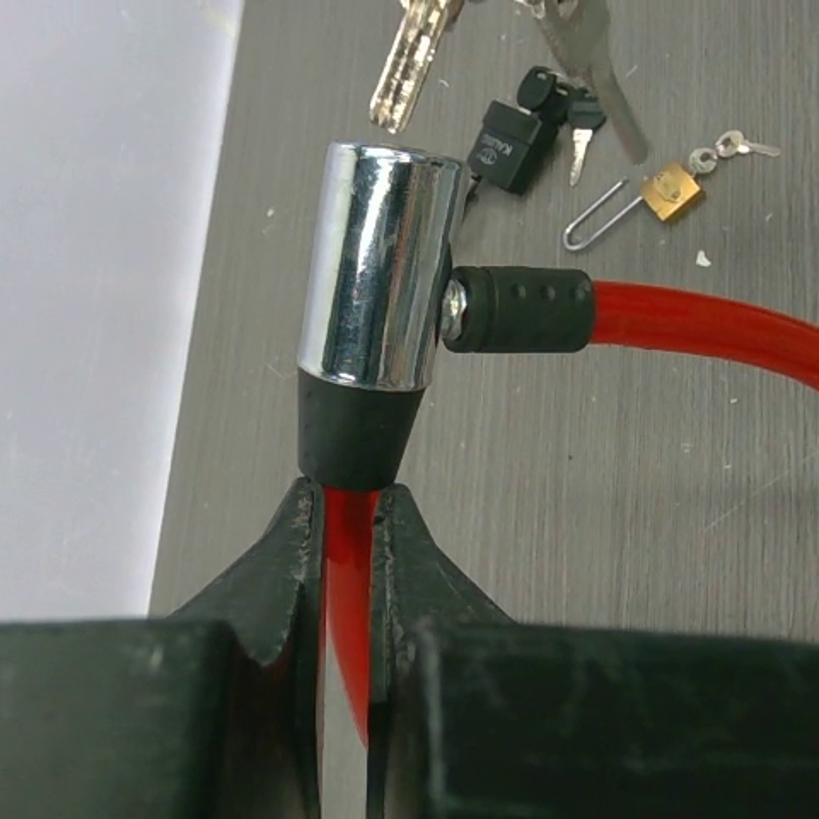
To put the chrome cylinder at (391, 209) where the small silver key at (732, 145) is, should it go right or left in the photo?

Right

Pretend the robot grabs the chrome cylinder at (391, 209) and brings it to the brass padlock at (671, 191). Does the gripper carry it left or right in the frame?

Right

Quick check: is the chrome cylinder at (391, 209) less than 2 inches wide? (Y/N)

Y

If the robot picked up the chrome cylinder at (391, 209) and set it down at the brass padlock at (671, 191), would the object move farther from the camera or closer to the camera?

Farther

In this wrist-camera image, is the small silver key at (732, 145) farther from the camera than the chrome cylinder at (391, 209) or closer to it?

Farther

